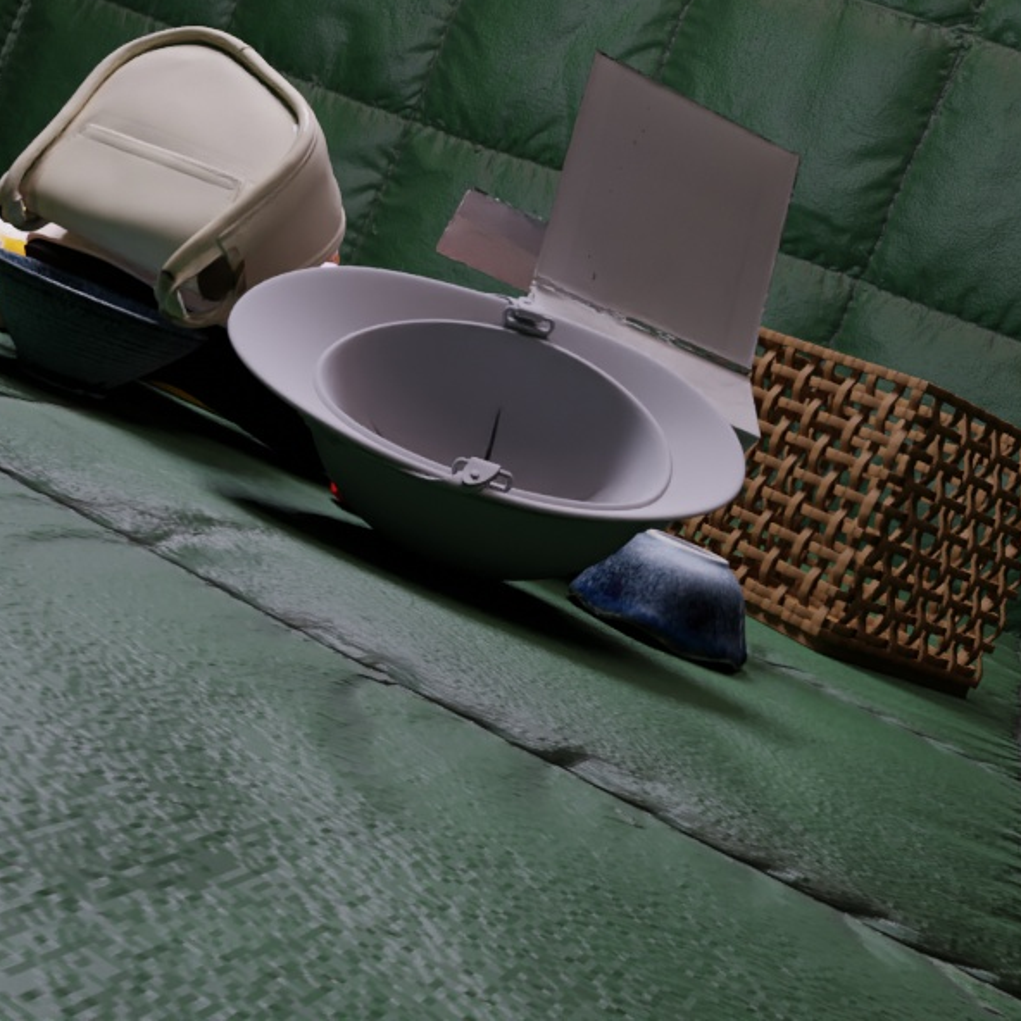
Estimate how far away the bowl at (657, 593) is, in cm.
90.2
